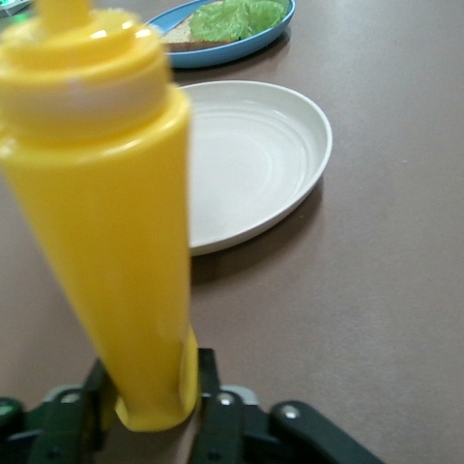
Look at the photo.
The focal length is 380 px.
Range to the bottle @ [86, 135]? approximately 6.2 cm
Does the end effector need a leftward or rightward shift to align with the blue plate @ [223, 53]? right
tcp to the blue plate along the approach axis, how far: approximately 25.5 cm
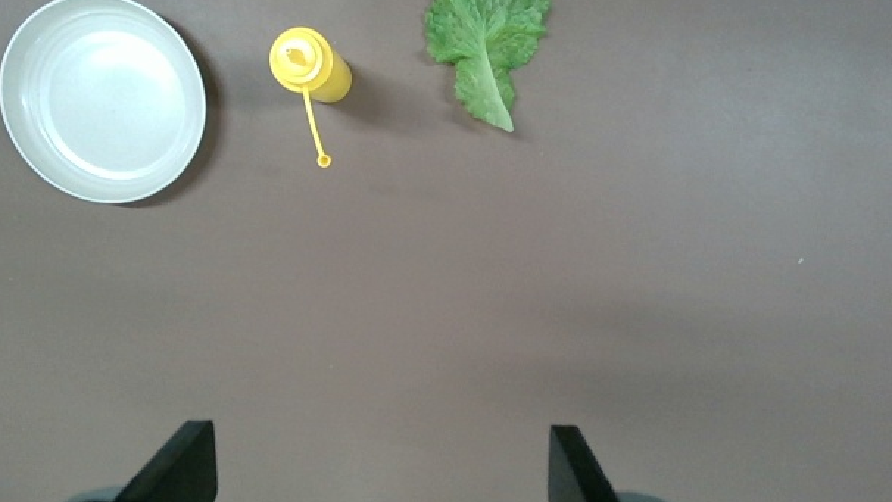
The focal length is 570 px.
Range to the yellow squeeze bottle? approximately 42.0 cm
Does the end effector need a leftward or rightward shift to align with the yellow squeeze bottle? left
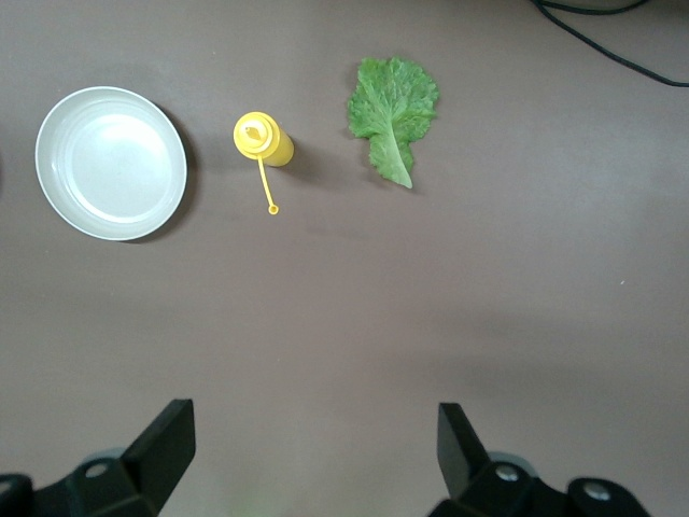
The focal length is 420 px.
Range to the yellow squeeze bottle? approximately 41.8 cm
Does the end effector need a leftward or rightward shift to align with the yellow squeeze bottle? left
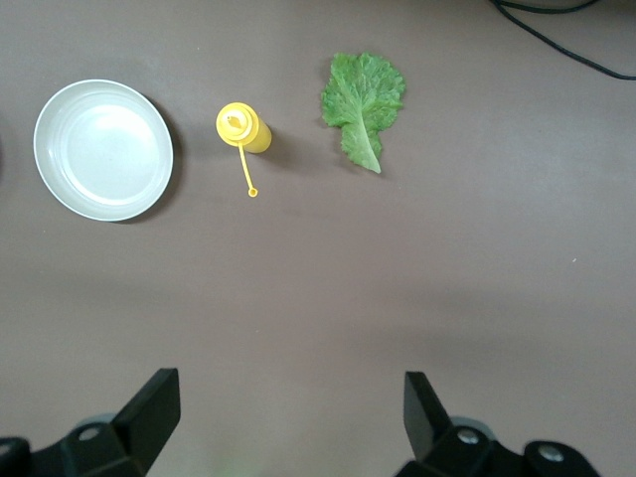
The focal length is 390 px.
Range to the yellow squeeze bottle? approximately 42.0 cm
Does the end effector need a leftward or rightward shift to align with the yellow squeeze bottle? left
